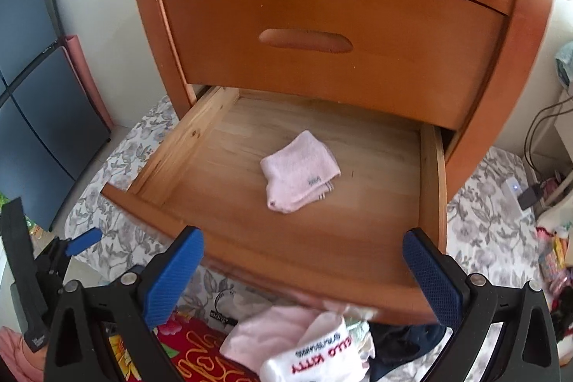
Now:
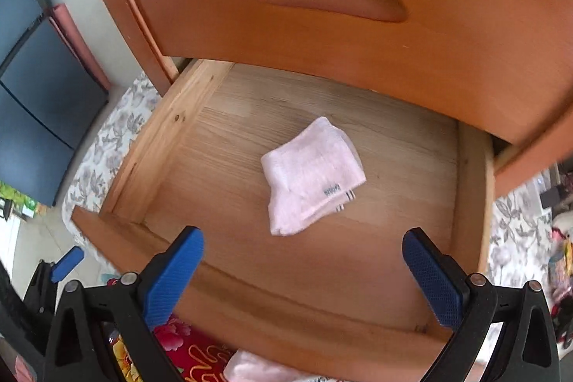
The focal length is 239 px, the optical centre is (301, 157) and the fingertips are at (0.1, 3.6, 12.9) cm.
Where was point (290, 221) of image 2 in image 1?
[283, 203]
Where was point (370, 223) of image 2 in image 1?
[347, 207]
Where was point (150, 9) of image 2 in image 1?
[182, 45]
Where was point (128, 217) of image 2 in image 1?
[151, 200]
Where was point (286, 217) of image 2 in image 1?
[279, 201]
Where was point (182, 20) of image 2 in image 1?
[207, 55]
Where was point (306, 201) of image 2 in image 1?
[295, 189]
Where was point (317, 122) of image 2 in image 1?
[303, 134]
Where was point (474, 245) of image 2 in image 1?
[435, 226]
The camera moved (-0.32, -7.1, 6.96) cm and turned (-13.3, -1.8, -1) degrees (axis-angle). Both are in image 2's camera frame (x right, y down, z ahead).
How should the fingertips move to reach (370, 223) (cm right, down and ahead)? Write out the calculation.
Same point in image 1: (347, 207)
Lens distortion: small
With the camera's turn undone = (347, 207) rotated by (13.3, 1.8, 1) degrees = (353, 152)
Disparity in y = 152 - 223 = -71 px
Pixels from centre = 152 - 157 = -5 px
Depth = (focal length * move down - pixels from centre * move ahead) / disparity = (239 * (-7.1) - (-5) * 6.96) / (-71) = (-1696.9 - (-34.8)) / (-71) = -1662.1 / (-71) = 23.4 cm
Right of the camera ≈ 7.3 cm
Down from the camera ≈ 6.9 cm
From the fingertips = (right, down, depth) - fingertips = (7.3, 6.9, 23.4) - (0.1, 3.6, 12.9) = (7.2, 3.3, 10.5) cm
Between the fingers? no
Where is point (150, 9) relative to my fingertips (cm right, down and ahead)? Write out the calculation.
Same point in image 1: (182, 45)
Lens distortion: too large to triangulate
Depth ≈ 16.0 cm
Right of the camera ≈ -14.4 cm
Down from the camera ≈ -14.1 cm
From the fingertips = (right, down, depth) - fingertips = (-14.4, -14.1, 16.0) - (0.1, 3.6, 12.9) = (-14.5, -17.7, 3.1) cm
Between the fingers? no
